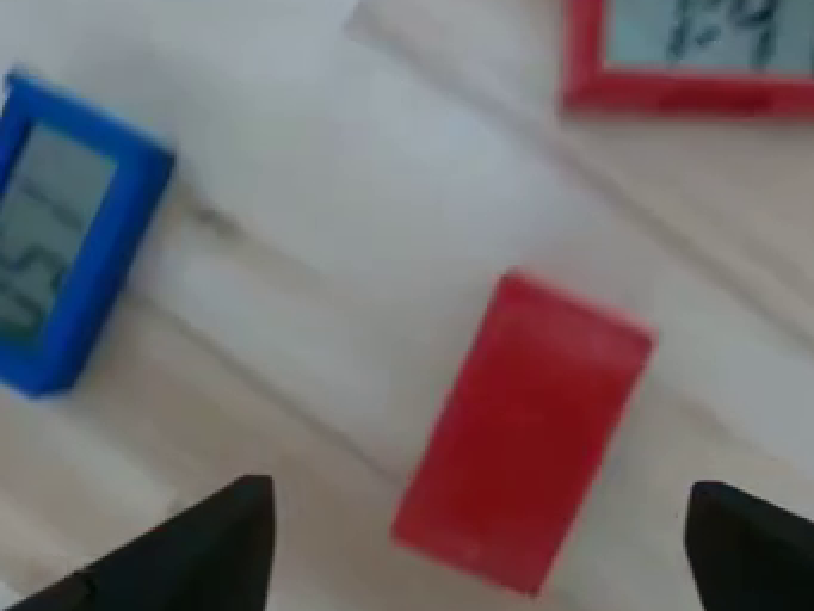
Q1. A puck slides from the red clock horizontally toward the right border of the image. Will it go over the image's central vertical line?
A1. No.

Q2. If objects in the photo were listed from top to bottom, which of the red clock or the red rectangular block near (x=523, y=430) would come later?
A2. The red rectangular block.

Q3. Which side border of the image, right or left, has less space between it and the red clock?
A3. Right.

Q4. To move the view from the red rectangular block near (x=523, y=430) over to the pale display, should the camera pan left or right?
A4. Left.

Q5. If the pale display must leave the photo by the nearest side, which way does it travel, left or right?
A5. Left.

